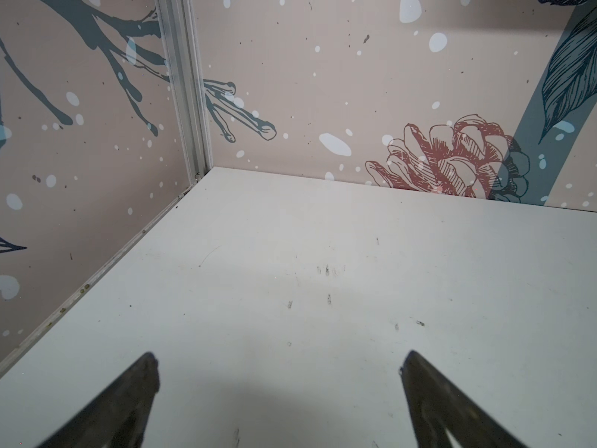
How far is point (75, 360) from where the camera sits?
7.40 inches

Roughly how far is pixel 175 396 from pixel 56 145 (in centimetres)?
27.0

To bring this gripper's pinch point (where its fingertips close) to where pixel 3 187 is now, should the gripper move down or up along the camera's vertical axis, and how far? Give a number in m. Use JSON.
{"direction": "up", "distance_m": 0.080}

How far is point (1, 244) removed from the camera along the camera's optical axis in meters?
0.212

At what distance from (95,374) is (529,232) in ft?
1.695

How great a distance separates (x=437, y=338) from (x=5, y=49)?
1.474 ft

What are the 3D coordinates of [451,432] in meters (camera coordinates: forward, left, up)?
(0.074, -0.041, -0.053)

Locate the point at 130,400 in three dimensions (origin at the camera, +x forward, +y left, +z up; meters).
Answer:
(0.074, 0.052, -0.051)

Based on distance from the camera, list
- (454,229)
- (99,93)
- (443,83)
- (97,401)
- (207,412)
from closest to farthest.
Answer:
(97,401)
(207,412)
(99,93)
(454,229)
(443,83)

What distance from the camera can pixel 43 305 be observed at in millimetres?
256

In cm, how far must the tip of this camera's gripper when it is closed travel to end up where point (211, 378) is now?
12.7

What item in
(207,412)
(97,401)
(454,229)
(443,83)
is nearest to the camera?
(97,401)

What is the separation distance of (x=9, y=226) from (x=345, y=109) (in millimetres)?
461

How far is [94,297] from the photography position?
23.3 centimetres

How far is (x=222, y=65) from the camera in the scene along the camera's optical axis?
1.401ft

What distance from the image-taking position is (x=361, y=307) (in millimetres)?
253

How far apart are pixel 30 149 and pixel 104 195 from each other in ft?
0.310

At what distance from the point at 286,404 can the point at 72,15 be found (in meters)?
0.410

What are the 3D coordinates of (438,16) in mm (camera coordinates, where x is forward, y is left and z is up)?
(369, -196, 275)

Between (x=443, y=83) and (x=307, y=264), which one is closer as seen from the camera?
(x=307, y=264)

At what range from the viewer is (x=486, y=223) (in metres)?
0.384

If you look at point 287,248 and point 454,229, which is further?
point 454,229

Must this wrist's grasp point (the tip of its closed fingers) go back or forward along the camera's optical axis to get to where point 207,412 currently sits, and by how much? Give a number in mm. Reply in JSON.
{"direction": "forward", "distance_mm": 78}

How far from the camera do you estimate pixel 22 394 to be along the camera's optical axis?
0.548ft

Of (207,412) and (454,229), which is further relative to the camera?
(454,229)

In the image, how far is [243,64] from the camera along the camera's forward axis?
423 millimetres

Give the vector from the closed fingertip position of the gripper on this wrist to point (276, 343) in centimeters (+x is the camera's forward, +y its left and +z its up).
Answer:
(12.1, 1.1, -4.6)
